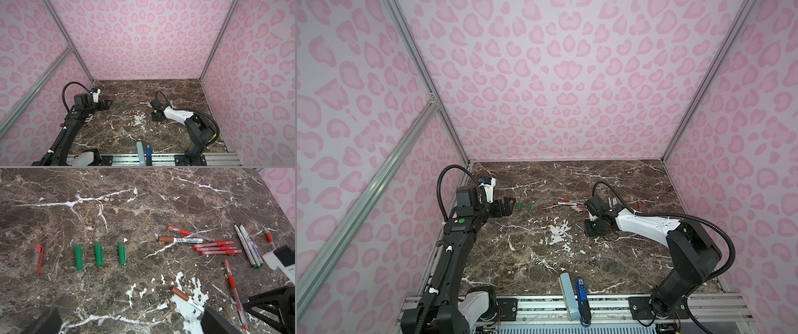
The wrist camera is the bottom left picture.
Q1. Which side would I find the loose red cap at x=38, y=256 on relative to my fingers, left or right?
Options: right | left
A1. left

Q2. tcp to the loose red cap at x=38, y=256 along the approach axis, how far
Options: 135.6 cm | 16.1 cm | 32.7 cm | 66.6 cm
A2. 16.1 cm

